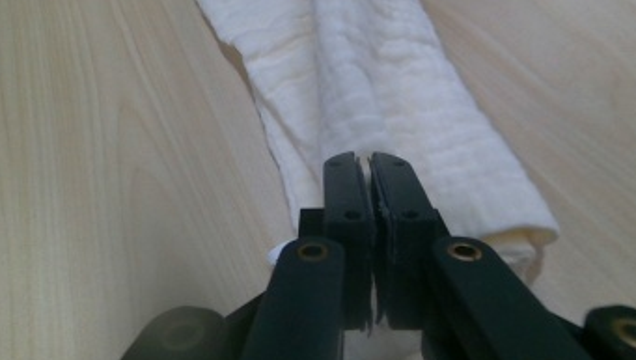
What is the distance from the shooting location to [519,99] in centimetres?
15.5

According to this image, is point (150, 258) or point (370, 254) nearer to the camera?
point (370, 254)

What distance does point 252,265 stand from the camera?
0.140 metres

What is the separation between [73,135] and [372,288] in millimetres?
168

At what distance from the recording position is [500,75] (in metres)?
0.162

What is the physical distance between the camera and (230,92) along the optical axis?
183mm

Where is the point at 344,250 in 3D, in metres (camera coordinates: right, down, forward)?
(0.004, 0.012, 0.069)

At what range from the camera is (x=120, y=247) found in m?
0.153

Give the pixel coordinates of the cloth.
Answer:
(372, 79)

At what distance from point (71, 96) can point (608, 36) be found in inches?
9.74

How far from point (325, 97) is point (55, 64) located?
17.2cm

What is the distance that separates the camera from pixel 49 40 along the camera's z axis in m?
0.230

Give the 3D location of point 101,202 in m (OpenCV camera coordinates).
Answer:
(-0.087, 0.009, 0.165)

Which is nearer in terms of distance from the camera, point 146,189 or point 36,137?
point 146,189

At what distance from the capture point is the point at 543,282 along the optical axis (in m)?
0.121

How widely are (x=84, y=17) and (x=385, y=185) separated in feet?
0.765

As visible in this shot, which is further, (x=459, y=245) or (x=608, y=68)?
(x=608, y=68)

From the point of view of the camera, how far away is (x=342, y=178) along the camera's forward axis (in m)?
0.090
